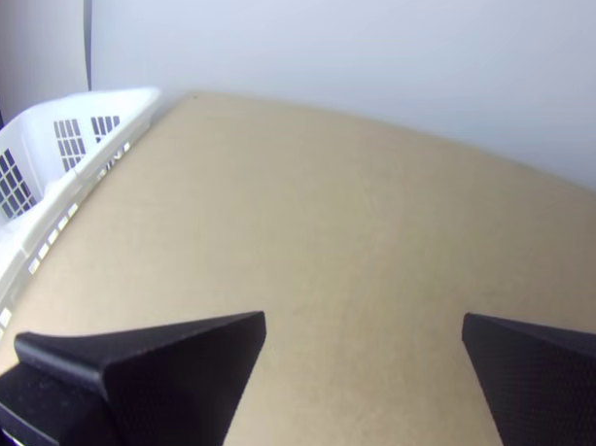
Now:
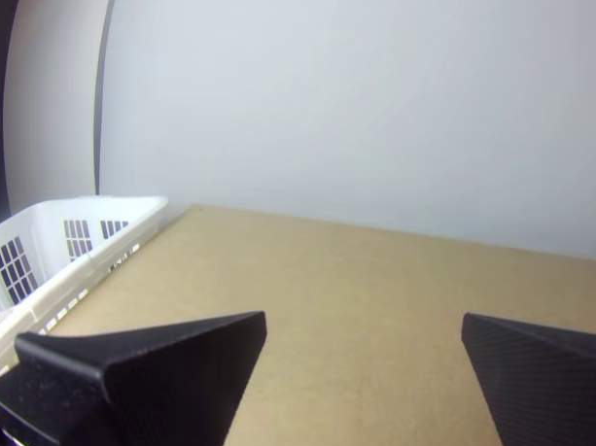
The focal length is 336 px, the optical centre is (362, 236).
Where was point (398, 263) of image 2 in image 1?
[399, 167]
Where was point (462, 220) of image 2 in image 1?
[472, 122]
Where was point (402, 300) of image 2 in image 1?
[398, 212]
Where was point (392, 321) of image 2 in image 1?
[386, 236]
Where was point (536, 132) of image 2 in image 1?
[564, 51]
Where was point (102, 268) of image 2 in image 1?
[91, 179]
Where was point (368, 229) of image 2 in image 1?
[371, 124]
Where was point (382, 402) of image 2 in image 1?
[367, 330]
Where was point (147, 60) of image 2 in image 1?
out of view
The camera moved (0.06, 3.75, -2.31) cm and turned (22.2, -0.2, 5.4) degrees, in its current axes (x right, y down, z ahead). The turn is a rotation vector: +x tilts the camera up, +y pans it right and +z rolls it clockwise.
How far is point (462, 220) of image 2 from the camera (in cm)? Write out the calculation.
In image 1: (472, 122)
Lens distortion: too large to triangulate
Estimated depth ≈ 67.9 cm
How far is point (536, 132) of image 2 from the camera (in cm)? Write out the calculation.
In image 1: (564, 51)
Lens distortion: too large to triangulate
Estimated depth ≈ 60.8 cm
